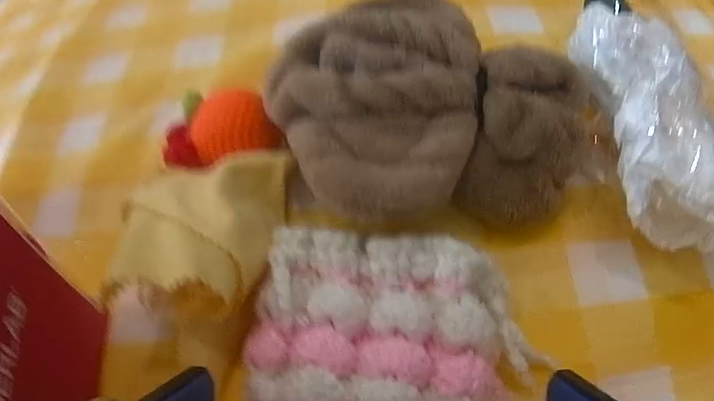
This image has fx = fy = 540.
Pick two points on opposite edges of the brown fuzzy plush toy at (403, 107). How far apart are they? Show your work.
Real size ≈ 10.9 cm
Edge pixels: (264, 103), (579, 114)
Size in pixels = √((579 - 264)² + (114 - 103)²) = 315 px
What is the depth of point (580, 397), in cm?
10.5
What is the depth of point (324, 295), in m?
0.152
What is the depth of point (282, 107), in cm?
17.8
